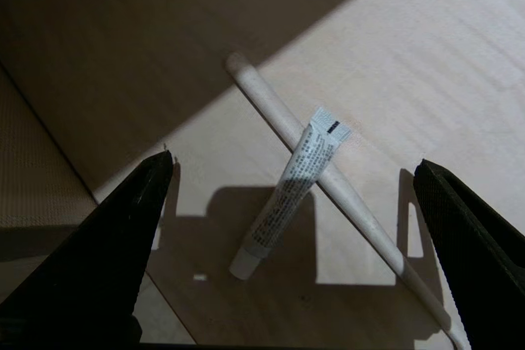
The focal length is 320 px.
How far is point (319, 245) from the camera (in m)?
0.14
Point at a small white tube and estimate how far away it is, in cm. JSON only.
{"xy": [325, 133], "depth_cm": 13.9}
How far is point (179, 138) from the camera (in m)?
0.14
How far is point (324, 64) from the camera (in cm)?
14.6
